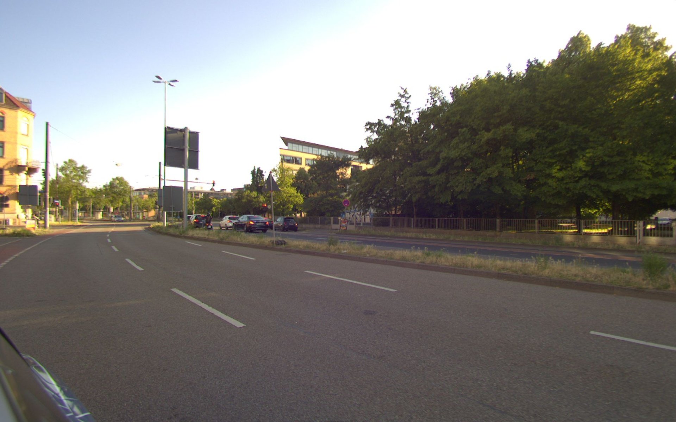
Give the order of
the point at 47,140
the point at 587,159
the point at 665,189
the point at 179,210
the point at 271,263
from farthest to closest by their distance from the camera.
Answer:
1. the point at 47,140
2. the point at 179,210
3. the point at 587,159
4. the point at 665,189
5. the point at 271,263

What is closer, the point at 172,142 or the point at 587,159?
the point at 587,159

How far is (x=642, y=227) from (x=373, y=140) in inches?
828

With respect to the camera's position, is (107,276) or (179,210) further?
(179,210)

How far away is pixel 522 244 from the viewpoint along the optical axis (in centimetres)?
1888

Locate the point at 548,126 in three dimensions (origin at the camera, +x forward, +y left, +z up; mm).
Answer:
(20938, -12879, 4839)

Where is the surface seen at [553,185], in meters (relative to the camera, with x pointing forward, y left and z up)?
(19.57, -12.28, 1.34)

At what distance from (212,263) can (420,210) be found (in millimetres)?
27289

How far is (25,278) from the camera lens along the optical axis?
27.2 feet

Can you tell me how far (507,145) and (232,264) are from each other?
20.3 metres

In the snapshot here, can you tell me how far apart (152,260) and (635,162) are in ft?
73.9

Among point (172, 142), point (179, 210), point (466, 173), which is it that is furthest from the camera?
point (179, 210)

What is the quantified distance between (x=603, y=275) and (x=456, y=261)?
2973mm

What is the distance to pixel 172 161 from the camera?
24786 mm

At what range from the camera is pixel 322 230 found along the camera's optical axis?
129 ft

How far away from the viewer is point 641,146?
17.2m

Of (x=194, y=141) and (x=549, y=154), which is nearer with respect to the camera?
(x=549, y=154)

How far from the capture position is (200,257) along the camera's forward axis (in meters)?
11.9

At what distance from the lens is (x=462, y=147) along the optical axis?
2079 cm

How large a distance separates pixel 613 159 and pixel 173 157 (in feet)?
86.1

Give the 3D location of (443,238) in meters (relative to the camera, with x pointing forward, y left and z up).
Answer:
(23.02, -7.27, -1.84)

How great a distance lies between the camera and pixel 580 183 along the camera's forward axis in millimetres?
18011

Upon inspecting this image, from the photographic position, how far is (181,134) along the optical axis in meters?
25.2
